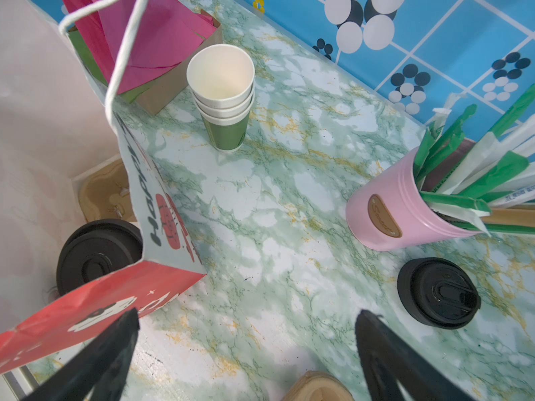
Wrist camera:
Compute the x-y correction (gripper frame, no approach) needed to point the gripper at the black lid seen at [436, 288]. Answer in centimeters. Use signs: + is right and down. (26.9, 15.8)
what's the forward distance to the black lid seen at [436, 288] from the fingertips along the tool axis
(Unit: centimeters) 16.4
